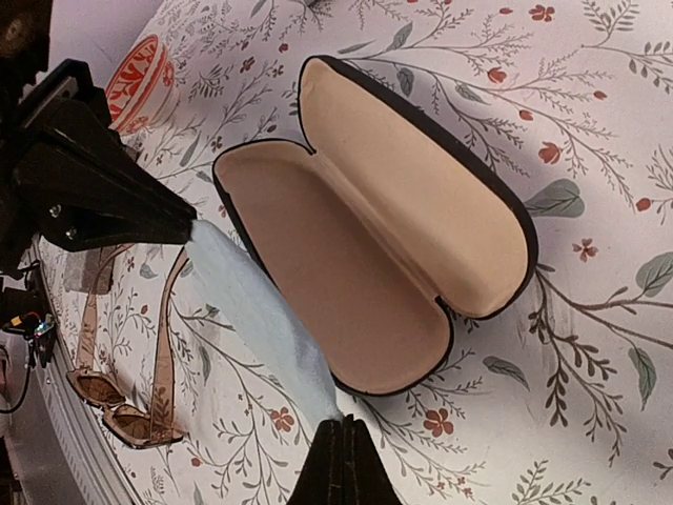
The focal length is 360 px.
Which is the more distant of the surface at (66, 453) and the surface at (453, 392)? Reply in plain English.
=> Of the surface at (66, 453) and the surface at (453, 392), the more distant from the viewpoint is the surface at (66, 453).
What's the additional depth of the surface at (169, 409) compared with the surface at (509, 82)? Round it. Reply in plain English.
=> The surface at (169, 409) sits deeper in the scene than the surface at (509, 82), by 4 centimeters.
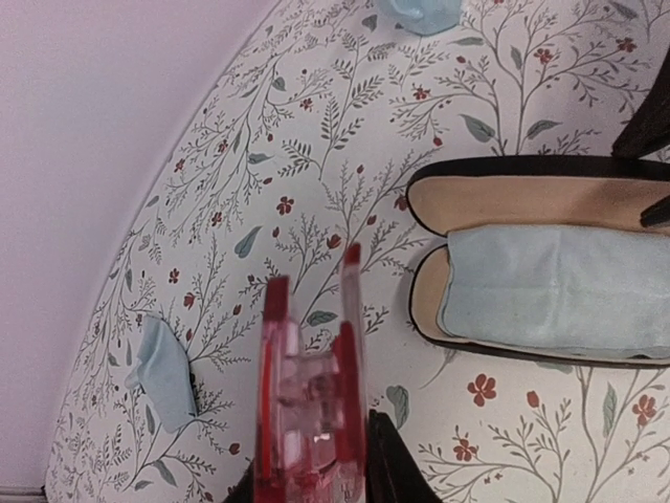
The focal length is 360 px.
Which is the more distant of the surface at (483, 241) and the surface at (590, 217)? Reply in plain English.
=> Of the surface at (483, 241) and the surface at (590, 217), the more distant from the viewpoint is the surface at (483, 241).
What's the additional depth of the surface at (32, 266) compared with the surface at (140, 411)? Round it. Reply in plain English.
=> The surface at (32, 266) sits deeper in the scene than the surface at (140, 411), by 5 centimeters.
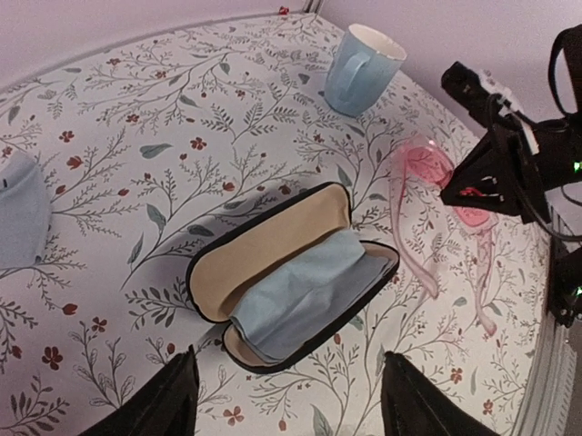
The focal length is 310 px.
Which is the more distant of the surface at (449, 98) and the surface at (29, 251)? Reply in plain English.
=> Of the surface at (449, 98) and the surface at (29, 251), the more distant from the viewpoint is the surface at (449, 98).
